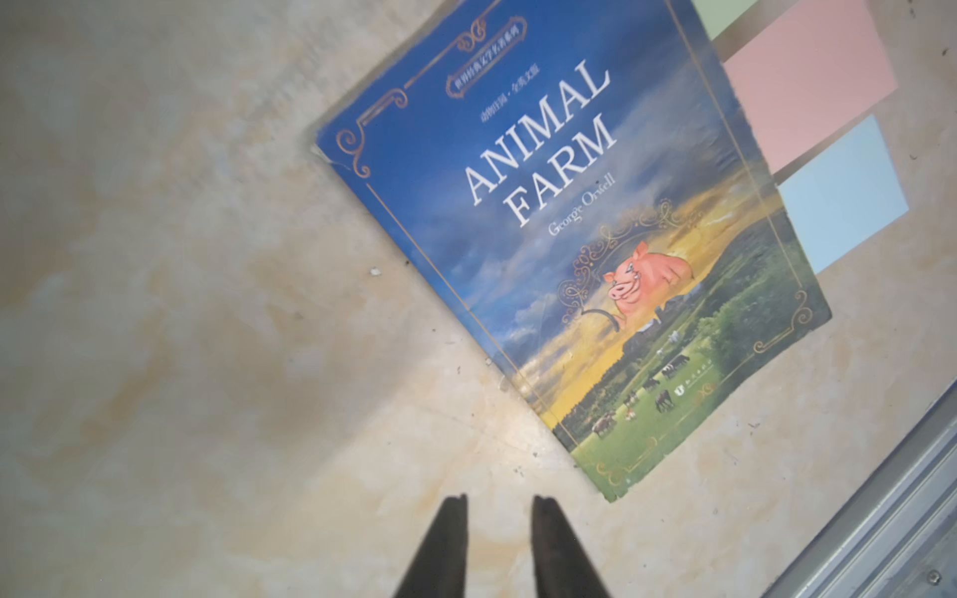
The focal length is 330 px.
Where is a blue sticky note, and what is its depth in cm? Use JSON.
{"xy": [842, 196], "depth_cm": 17.3}
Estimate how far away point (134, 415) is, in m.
0.13
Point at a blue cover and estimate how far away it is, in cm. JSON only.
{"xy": [546, 152], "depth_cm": 13.6}
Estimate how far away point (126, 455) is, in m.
0.14
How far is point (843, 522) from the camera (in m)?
0.21
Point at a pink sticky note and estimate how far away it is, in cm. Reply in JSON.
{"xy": [812, 71], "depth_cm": 15.9}
